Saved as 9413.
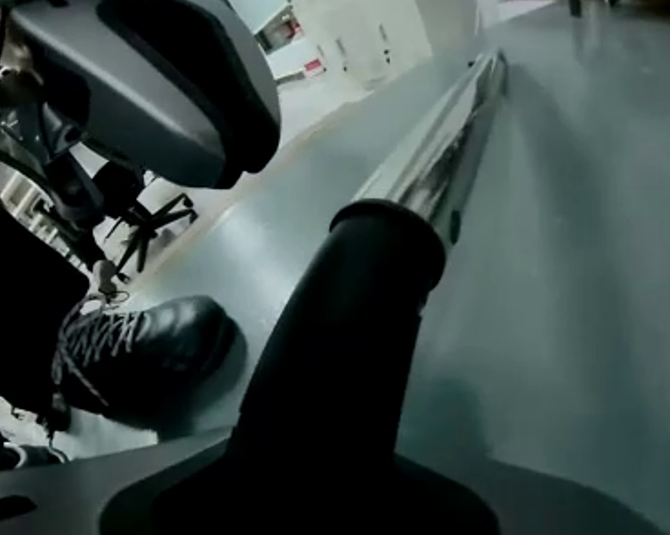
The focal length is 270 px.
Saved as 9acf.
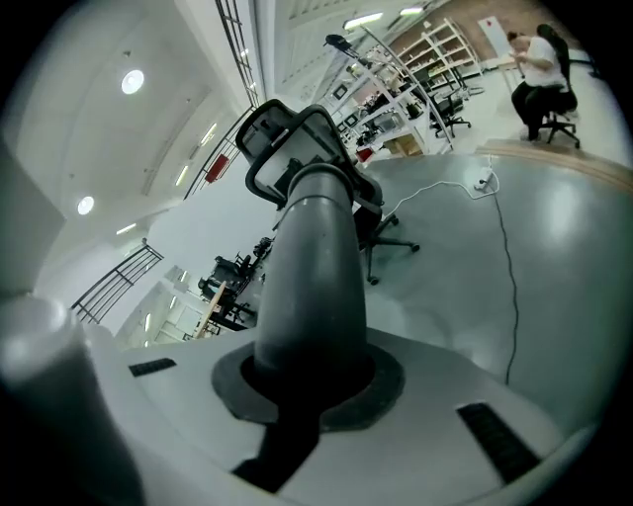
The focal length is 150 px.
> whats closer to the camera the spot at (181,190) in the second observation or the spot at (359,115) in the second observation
The spot at (359,115) in the second observation
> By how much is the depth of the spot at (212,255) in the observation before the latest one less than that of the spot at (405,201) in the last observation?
965 millimetres
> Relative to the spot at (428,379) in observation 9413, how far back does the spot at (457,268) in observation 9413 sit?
39 millimetres
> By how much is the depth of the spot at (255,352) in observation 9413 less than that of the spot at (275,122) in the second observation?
271 millimetres
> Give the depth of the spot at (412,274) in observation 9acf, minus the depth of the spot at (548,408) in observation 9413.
777 millimetres
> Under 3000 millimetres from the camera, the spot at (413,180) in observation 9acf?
Yes
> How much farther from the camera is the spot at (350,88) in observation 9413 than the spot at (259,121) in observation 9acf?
1027 millimetres
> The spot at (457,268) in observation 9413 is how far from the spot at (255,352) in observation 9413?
173 millimetres
